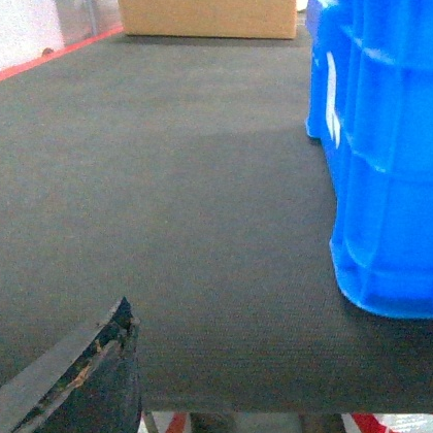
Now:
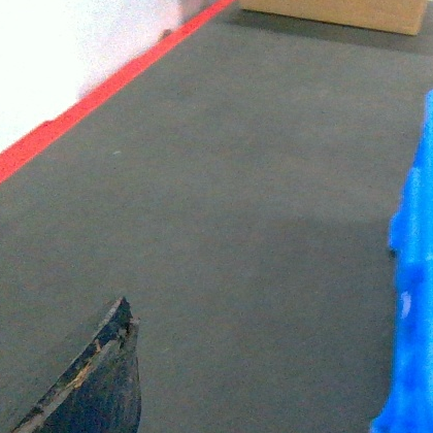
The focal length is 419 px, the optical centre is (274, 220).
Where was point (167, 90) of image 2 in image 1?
[53, 79]
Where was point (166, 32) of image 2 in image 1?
[47, 50]
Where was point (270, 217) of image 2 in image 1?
[180, 136]
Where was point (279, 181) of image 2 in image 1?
[186, 117]
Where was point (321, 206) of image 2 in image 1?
[232, 126]
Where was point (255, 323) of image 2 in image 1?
[178, 201]
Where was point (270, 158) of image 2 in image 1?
[173, 106]
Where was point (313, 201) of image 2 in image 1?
[224, 124]
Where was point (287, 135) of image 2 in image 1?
[187, 93]
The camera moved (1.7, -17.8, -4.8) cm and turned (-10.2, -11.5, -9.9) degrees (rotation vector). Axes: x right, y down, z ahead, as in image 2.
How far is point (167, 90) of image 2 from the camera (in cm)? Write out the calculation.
Match in image 1: (53, 79)
Lens distortion: small
With the camera's turn undone = (53, 79) rotated by (10.2, 11.5, 9.9) degrees = (171, -25)
Shift in y = -25 − 90 = -115 px
Pixels from centre = -25 − 220 = -245 px
Depth = (focal length × move down − pixels from centre × move ahead) / shift = (419 × (-17.8) − (-245) × (-4.8)) / (-115) = (-7458.2 − 1176) / (-115) = -8634.2 / (-115) = 75.1 cm
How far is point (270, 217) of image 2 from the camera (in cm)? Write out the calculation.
Match in image 1: (180, 136)
Lens distortion: small
With the camera's turn undone = (180, 136) rotated by (10.2, 11.5, 9.9) degrees = (286, 49)
Shift in y = 49 − 217 = -168 px
Pixels from centre = 49 − 220 = -171 px
Depth = (focal length × move down − pixels from centre × move ahead) / shift = (419 × (-17.8) − (-171) × (-4.8)) / (-168) = (-7458.2 − 820.8) / (-168) = -8279 / (-168) = 49.3 cm
